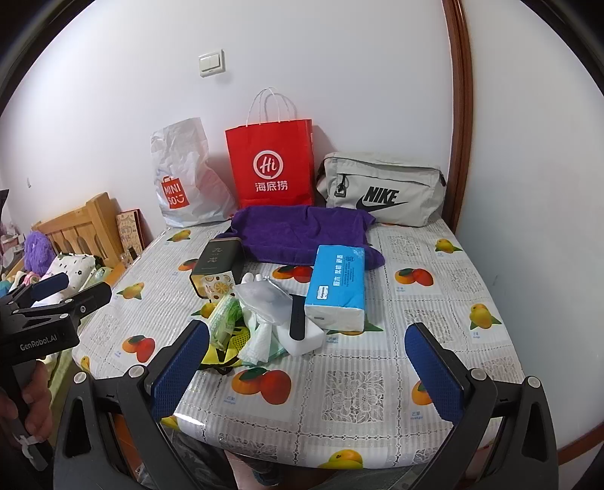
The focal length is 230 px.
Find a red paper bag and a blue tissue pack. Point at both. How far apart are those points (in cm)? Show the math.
Red paper bag: at (271, 155), depth ≈ 59.1 cm
Blue tissue pack: at (334, 303), depth ≈ 32.5 cm
Gap across the image ≈ 36.8 cm
Depth gap = 59.1 - 32.5 = 26.6 cm
Total distance = √(gap across the image² + depth gap²) = √(36.8² + 26.6²) = 45.4 cm
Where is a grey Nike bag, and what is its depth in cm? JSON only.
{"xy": [399, 191], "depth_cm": 56.9}
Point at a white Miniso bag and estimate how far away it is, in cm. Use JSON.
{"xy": [191, 194], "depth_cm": 58.0}
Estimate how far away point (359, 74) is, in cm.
53.1
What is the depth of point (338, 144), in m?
0.671
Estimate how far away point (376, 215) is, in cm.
60.3
